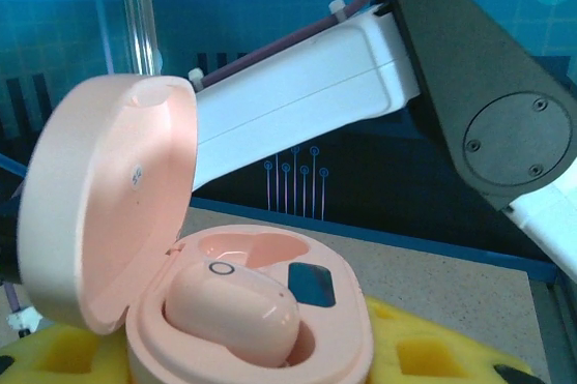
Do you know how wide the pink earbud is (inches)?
0.4 inches
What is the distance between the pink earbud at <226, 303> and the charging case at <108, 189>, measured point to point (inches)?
1.0 inches
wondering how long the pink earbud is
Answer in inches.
0.8 inches
